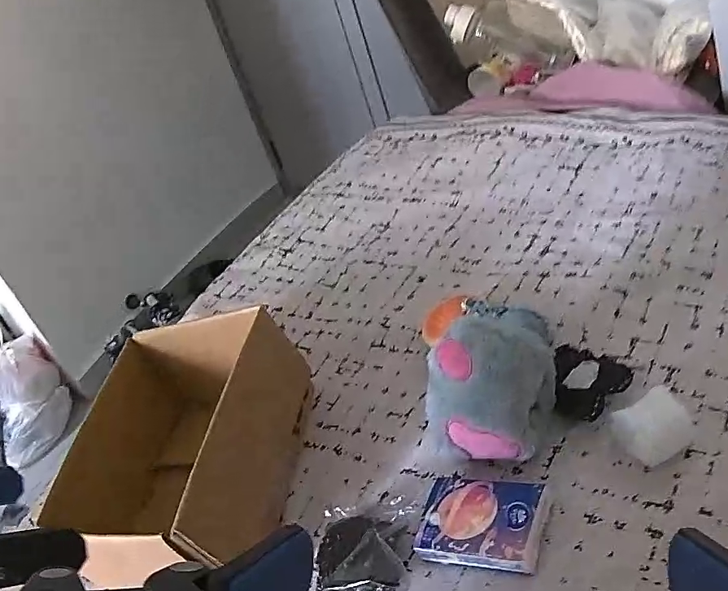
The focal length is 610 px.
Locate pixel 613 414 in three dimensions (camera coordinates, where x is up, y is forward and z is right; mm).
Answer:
(-72, 346, 153)

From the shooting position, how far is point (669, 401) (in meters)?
0.328

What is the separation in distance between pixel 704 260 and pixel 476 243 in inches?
8.96

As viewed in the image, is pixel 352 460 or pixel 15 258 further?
pixel 15 258

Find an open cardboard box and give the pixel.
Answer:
(189, 453)

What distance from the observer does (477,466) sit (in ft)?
1.265

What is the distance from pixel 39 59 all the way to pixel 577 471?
1.538 m

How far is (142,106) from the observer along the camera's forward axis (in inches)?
62.35

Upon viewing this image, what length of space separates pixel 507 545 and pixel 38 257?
145.4 centimetres

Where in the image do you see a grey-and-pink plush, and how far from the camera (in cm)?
[486, 392], 33.2 cm

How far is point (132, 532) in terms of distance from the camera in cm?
46.3

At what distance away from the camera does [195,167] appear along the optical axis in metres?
1.764

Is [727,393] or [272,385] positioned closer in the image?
[727,393]

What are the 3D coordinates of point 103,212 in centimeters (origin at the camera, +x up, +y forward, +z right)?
(24.1, 154.3, -71.5)

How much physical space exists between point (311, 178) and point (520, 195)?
1382mm

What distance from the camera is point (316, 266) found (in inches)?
26.73

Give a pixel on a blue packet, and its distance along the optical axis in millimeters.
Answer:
[484,526], 322 millimeters

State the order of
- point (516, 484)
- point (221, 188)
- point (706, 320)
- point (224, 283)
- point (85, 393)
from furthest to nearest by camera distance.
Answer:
point (221, 188) → point (85, 393) → point (224, 283) → point (706, 320) → point (516, 484)

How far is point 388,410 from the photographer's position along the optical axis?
1.521ft

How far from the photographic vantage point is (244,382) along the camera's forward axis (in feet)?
1.374
